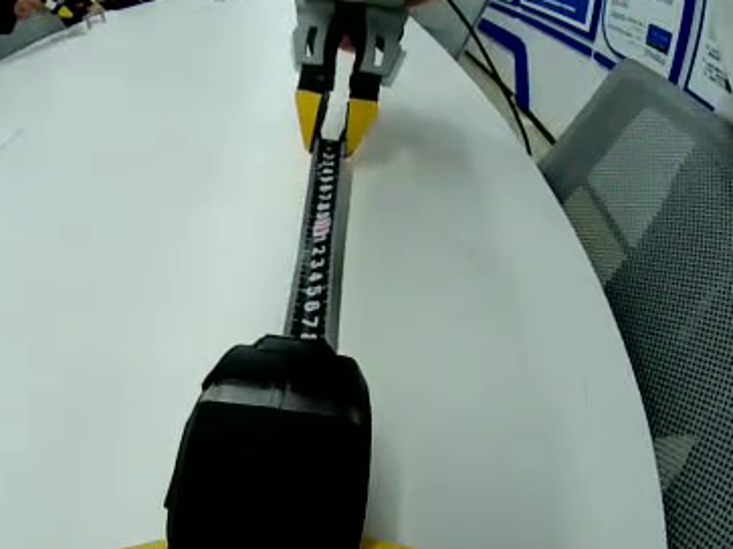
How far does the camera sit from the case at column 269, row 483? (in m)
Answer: around 0.072 m
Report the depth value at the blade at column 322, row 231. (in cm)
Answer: around 25.9 cm
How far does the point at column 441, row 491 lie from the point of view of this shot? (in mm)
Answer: around 158 mm
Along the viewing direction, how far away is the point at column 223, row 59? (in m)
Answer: around 0.566 m
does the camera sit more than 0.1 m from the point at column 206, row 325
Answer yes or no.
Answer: yes
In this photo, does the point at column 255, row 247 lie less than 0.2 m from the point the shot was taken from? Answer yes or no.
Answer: no
